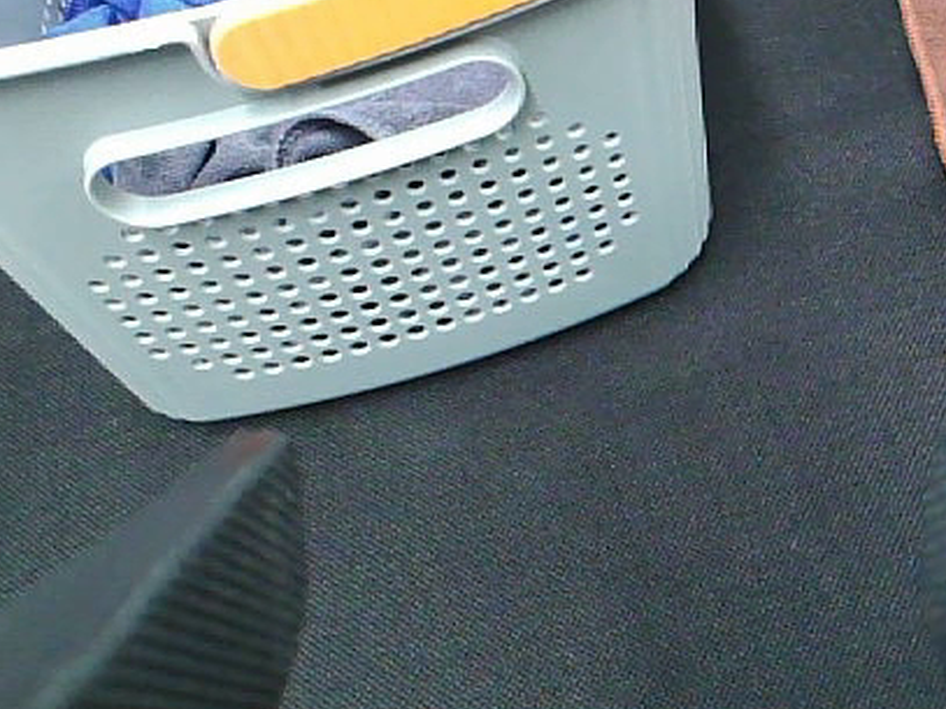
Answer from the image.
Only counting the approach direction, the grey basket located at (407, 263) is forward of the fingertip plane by 0.24 m.
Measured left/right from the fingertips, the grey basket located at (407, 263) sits 0.06 m to the left.
